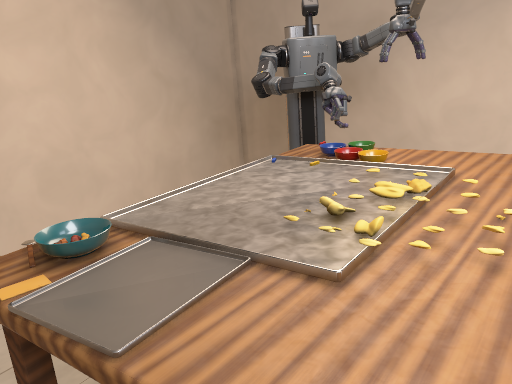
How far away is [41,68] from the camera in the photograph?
2.653m

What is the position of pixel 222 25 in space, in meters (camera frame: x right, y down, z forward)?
(-0.291, -1.445, 3.874)

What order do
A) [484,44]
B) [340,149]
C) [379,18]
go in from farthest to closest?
[379,18] > [484,44] > [340,149]

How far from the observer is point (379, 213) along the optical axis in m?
1.211

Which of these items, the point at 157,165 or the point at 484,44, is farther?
the point at 157,165

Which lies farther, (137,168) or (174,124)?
(174,124)

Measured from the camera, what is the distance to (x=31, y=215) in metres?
2.700

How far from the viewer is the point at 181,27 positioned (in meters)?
3.500

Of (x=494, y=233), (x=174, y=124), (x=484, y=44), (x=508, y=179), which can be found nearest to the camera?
(x=494, y=233)

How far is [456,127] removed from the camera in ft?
10.159

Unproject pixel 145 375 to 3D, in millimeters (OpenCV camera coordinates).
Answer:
(-161, 268, 651)

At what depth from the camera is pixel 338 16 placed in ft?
11.096

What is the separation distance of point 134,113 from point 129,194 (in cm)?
58.9

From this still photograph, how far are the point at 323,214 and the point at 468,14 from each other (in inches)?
92.46

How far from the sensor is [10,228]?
2608 millimetres

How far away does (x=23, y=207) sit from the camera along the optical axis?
2.656m

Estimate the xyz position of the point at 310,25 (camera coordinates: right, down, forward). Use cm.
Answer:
(30.8, -94.0, 252.1)

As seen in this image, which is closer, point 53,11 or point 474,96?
point 53,11

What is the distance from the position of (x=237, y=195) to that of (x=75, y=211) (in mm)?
1841

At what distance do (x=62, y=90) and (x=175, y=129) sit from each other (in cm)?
97.7

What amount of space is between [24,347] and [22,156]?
6.309 ft

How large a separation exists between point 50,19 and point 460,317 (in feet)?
9.110

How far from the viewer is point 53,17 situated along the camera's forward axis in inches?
105.46
